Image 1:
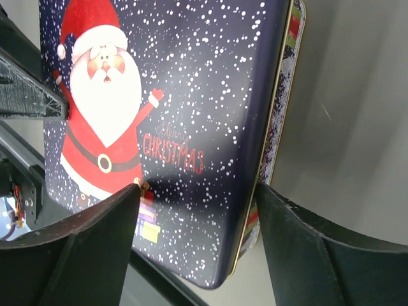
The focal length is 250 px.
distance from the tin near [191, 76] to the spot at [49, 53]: 11.9 cm
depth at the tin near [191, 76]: 11.6 cm
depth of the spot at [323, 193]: 15.0 cm
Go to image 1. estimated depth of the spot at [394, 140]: 12.7 cm
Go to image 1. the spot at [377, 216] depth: 13.6 cm
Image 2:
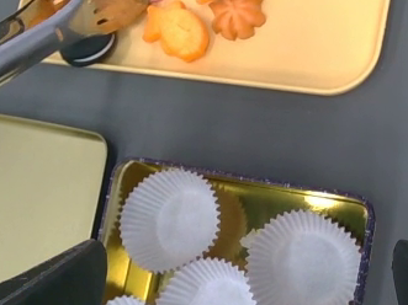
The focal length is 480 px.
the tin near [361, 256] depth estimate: 25.8 cm
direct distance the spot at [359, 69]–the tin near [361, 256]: 13.7 cm
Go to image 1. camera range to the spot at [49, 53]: 17.0 cm
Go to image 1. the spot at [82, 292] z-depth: 7.4 cm
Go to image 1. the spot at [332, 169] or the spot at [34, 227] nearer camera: the spot at [332, 169]
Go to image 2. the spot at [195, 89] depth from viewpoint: 37.6 cm
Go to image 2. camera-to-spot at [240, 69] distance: 36.3 cm
